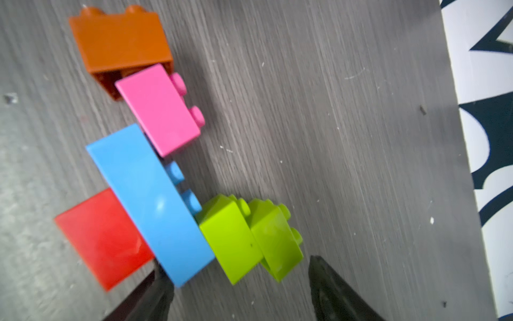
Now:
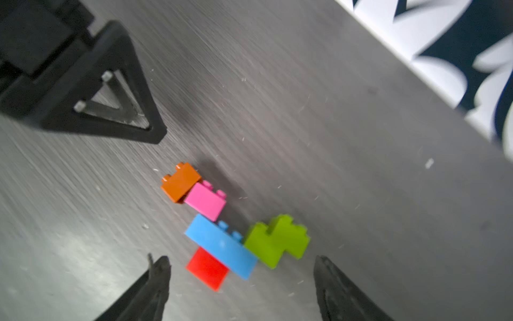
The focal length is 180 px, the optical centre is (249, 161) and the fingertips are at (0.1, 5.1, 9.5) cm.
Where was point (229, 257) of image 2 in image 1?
[162, 234]
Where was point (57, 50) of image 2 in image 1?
out of view
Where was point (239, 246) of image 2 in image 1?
[190, 223]
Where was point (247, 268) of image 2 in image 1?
[188, 268]
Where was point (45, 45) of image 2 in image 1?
out of view
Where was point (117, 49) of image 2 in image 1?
out of view
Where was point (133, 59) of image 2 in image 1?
out of view
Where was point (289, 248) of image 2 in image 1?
[270, 258]
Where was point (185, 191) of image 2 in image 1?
[124, 65]
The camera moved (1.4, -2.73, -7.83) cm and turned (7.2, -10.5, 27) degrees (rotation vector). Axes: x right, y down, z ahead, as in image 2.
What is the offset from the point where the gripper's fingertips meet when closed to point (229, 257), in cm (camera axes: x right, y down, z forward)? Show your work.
In image 1: (162, 234)
Lens distortion: small, but non-square pixels can throw off triangulation
Depth ≈ 14.6 cm
Right of the camera ≈ -1.7 cm
Down from the camera ≈ 7.3 cm
Offset = (right, down, depth) − fingertips = (-1.7, 7.3, 14.6) − (0.1, 5.1, 9.5) = (-1.8, 2.2, 5.1) cm
Is that point where the fingertips would close? no
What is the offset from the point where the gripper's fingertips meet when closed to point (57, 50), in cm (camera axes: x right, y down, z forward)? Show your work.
In image 1: out of view, so can't triangulate
Depth ≈ 8.3 cm
Right of the camera ≈ -8.9 cm
Down from the camera ≈ -4.8 cm
Offset = (right, down, depth) − fingertips = (-8.9, -4.8, 8.3) − (0.1, 5.1, 9.5) = (-9.0, -9.9, -1.2) cm
Is that point where the fingertips would close? no
